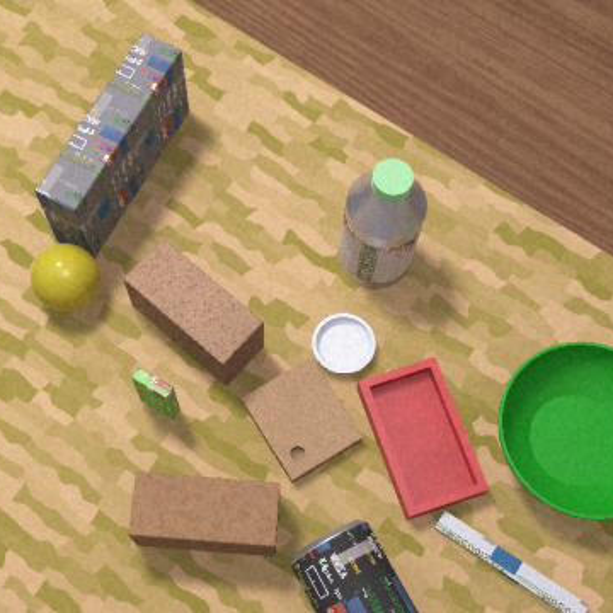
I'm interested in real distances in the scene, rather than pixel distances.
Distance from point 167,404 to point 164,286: 9.3 cm
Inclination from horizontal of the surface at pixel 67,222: 90 degrees
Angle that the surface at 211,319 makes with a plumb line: 90 degrees
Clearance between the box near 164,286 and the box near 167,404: 3.9 cm
